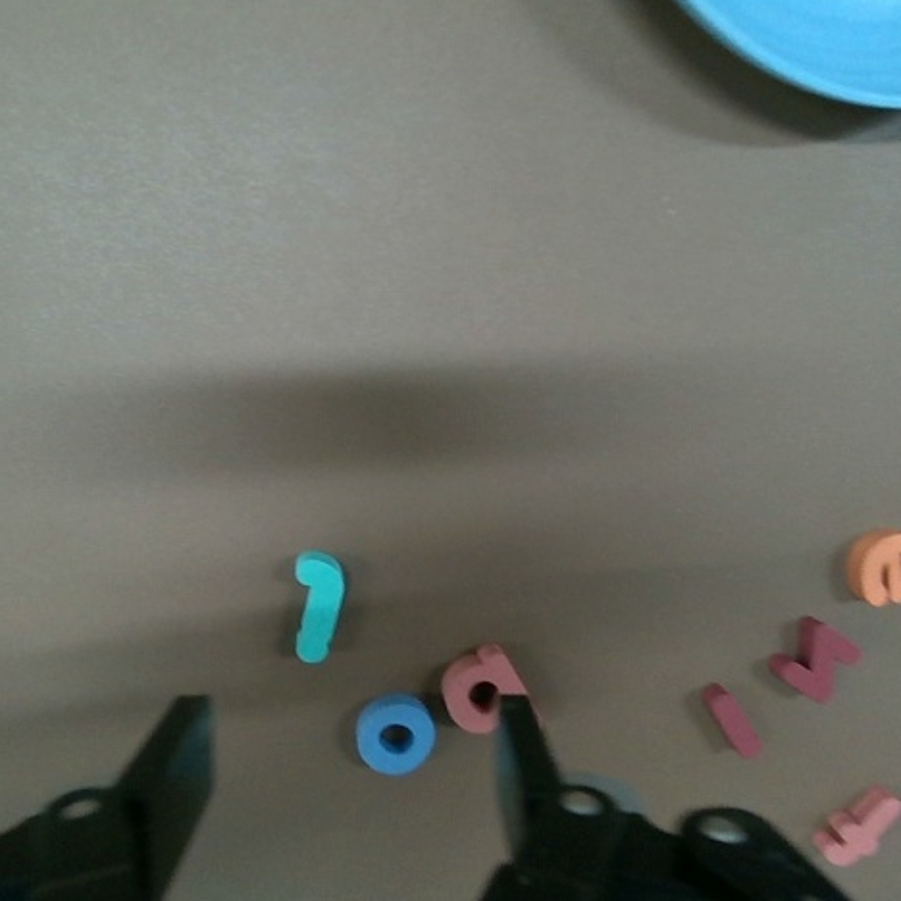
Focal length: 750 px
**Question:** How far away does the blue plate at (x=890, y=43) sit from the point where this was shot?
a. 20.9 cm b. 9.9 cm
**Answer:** a

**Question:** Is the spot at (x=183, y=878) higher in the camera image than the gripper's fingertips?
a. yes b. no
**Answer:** b

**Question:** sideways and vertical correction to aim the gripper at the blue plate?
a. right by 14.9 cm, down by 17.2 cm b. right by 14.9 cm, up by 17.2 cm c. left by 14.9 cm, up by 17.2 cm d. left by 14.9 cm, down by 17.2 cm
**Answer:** b

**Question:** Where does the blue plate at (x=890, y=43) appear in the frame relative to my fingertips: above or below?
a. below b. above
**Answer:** b

